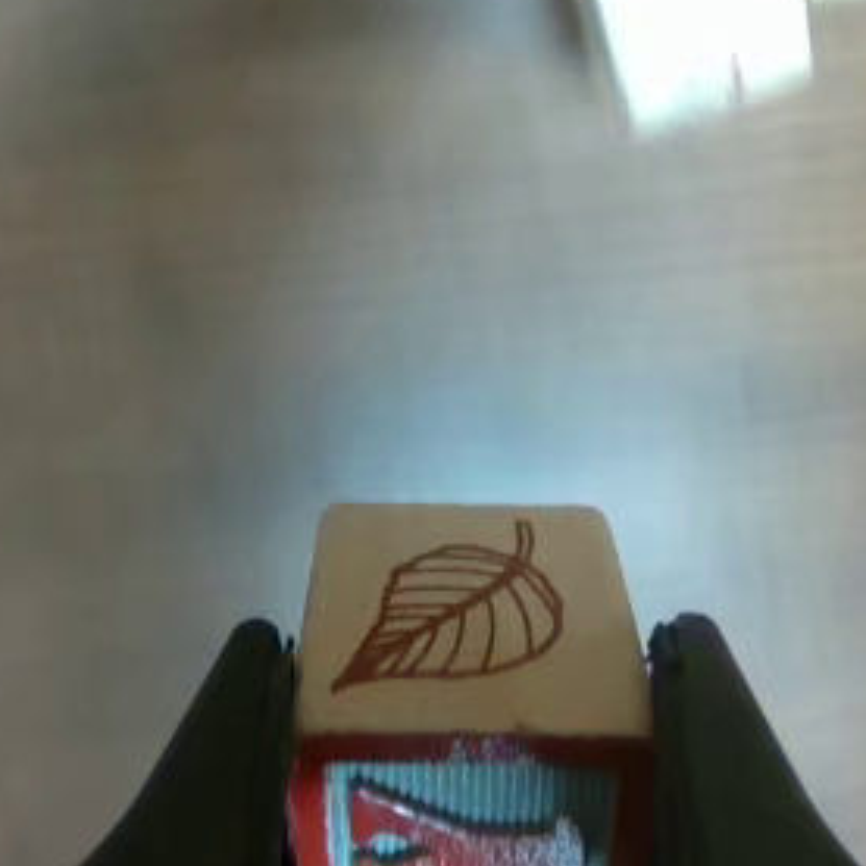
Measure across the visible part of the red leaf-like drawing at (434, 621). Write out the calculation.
True size ≈ 1.9 cm
Opposite edges: (358, 648), (547, 583)
Apparent size = √((547 - 358)² + (648 - 583)²) = 200 px
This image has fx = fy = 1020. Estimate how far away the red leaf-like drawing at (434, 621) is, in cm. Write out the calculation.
Distance = focal length · true size / apparent size = 1020 · 1.9 / 200 = 9.7 cm
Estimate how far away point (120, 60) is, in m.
0.17
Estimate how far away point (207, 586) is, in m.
0.21
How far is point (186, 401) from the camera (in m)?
0.20
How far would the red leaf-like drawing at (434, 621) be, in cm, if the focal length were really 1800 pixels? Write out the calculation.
Distance = focal length · true size / apparent size = 1800 · 1.9 / 200 = 17.1 cm
